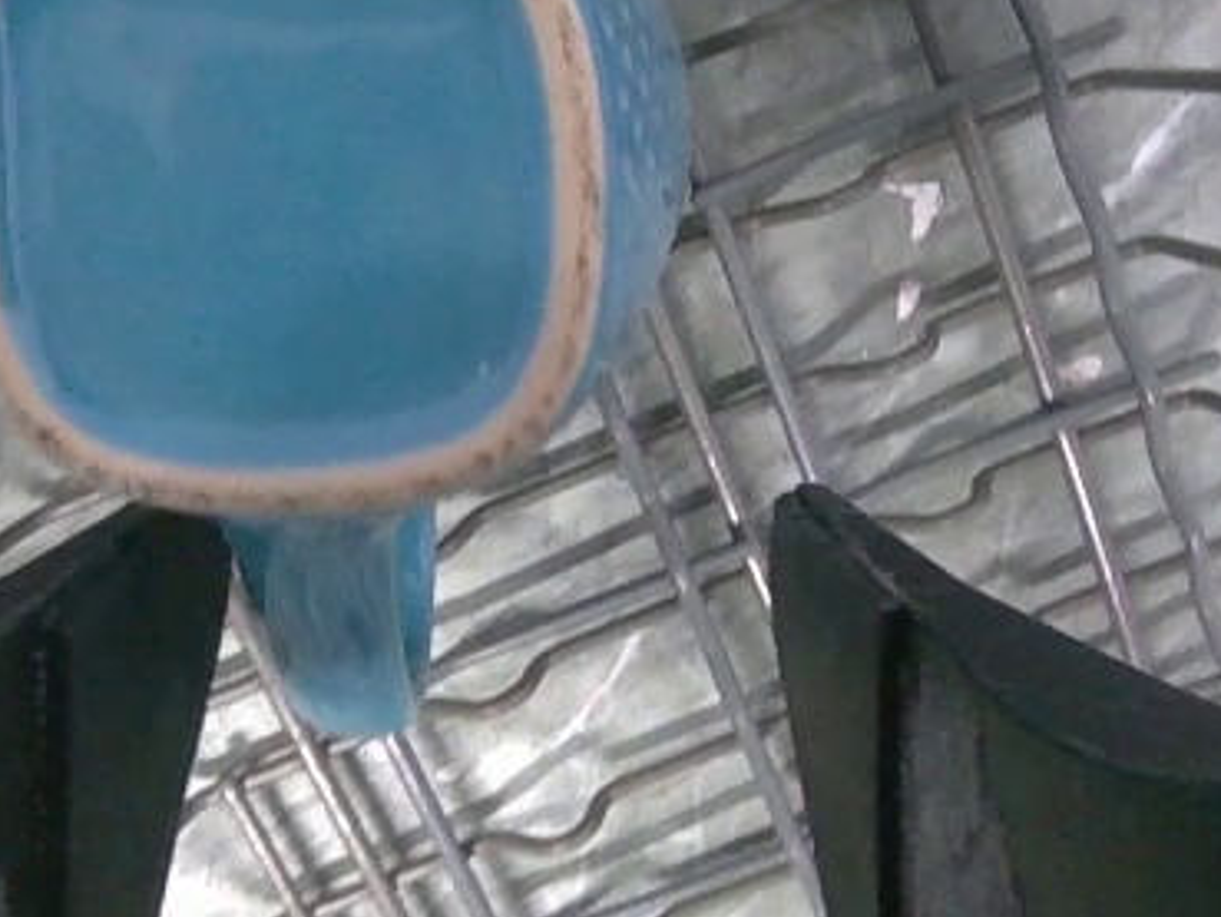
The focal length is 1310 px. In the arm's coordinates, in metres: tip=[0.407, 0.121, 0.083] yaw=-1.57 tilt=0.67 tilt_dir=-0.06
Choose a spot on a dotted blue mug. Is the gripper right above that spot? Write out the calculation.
Dotted blue mug: at (312, 120)
Where the gripper would land: (507, 358)
Offset right in the image: about -0.018 m
Offset up in the image: about 0.044 m
Image right, in the arm's axes = (cos(yaw), sin(yaw)) = (cos(-1.57), sin(-1.57)) = (0.001, -1.000)
Image up, in the arm's axes = (-sin(yaw), cos(yaw)) = (1.000, 0.001)
Move = offset right * image right + offset up * image up = -0.018 * (0.001, -1.000) + 0.044 * (1.000, 0.001) = (0.044, 0.018) m
New position = tip + move = (0.407, 0.121) + (0.044, 0.018) = (0.451, 0.139) m
Length of the move = sqrt(0.044^2 + 0.018^2) = 0.048 m
Lined up (within 0.02 m)? 0.048 >= 0.02, so no
